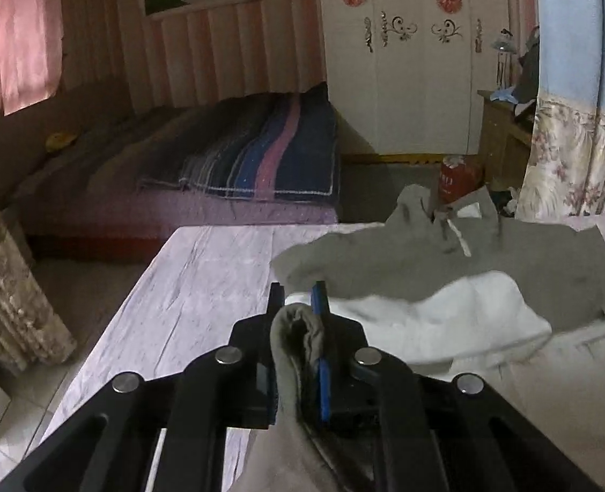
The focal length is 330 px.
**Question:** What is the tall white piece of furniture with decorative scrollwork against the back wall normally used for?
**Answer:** Storing clothes

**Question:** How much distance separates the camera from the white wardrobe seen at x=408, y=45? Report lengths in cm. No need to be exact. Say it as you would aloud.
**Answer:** Two hundred thirteen centimetres.

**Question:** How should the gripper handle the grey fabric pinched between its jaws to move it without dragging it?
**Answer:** Keep a firm hold on the pinched fold and lift it slowly until the loose fabric clears the surface.

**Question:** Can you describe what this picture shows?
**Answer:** A black two-jawed gripper holds a fold of greyish fabric above a pale surface with grey and white cloth on it, in a bedroom with a striped-covered bed, a white wardrobe and curtains.

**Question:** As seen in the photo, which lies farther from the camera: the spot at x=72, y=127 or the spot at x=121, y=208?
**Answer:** The spot at x=72, y=127.

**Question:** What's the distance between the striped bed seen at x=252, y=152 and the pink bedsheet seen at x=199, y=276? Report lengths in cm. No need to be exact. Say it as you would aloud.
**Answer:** One hundred fifteen centimetres.

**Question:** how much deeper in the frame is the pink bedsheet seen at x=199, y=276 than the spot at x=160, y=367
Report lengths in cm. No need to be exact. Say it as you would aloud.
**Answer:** Fourteen centimetres.

